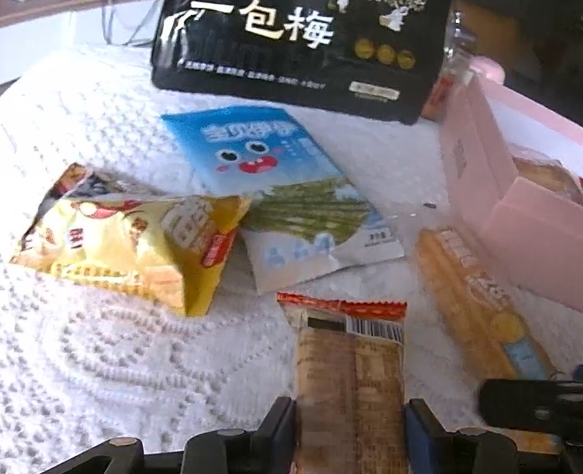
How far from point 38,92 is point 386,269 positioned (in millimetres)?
278

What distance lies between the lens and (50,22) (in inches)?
59.14

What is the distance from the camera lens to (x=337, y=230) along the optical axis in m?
0.254

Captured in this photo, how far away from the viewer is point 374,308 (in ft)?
0.583

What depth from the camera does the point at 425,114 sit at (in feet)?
1.494

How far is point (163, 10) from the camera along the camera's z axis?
1.083ft

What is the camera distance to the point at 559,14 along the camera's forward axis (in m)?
1.578

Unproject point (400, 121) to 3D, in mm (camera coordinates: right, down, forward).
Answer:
(96, -105, 426)

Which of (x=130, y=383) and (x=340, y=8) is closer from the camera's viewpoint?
(x=130, y=383)

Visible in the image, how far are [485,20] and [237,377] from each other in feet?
6.096

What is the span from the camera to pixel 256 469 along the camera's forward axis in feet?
0.297

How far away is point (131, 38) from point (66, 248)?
2.018 meters

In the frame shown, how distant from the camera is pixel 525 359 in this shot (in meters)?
0.188

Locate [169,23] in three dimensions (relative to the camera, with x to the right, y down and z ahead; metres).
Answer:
(-0.093, -0.159, 0.333)

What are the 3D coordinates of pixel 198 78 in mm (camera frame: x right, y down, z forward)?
(-72, -121, 358)

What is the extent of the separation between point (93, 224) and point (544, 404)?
176 mm

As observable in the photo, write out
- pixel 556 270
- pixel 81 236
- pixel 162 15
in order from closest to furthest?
pixel 81 236, pixel 556 270, pixel 162 15

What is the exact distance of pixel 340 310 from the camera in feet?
0.574

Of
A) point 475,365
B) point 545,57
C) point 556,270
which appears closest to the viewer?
point 475,365

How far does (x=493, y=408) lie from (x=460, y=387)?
6.0 cm

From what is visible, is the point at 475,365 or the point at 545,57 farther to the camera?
the point at 545,57

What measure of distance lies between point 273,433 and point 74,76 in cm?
34.1
